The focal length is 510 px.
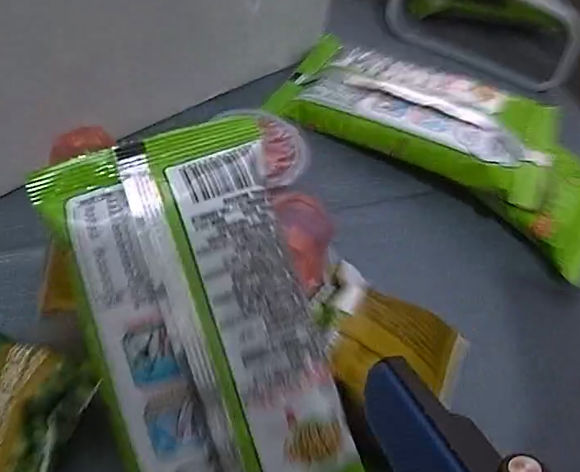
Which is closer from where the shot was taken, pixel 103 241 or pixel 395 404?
pixel 395 404

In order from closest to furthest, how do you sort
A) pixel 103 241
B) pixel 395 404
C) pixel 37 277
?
pixel 395 404 < pixel 103 241 < pixel 37 277

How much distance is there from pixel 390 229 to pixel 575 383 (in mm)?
118

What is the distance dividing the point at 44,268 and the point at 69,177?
0.06 metres

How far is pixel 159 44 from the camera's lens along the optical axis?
0.21m

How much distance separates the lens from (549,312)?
222 millimetres

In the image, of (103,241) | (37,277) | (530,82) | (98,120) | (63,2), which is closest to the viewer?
(103,241)

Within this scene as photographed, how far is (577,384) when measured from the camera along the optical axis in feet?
0.66

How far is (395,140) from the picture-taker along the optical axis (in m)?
0.24

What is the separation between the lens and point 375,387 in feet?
0.36

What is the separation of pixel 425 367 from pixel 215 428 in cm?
8.3

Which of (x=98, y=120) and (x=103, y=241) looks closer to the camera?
(x=103, y=241)

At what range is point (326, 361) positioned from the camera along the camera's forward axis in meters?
0.15

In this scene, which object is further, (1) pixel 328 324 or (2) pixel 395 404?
(1) pixel 328 324

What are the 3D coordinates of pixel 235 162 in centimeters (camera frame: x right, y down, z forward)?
(-1.7, -2.3, 15.7)

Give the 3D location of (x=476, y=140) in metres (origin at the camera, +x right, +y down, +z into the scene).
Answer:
(0.093, -0.044, 0.233)

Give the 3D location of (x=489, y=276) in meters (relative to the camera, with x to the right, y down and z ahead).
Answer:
(0.096, 0.019, 0.228)

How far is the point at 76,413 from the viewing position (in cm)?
14.4

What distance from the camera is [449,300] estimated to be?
0.22 meters

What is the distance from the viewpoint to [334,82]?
0.26m

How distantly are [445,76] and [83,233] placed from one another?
0.691 ft

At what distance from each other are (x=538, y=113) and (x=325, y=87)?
0.12 m

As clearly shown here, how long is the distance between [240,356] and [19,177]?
0.14 metres
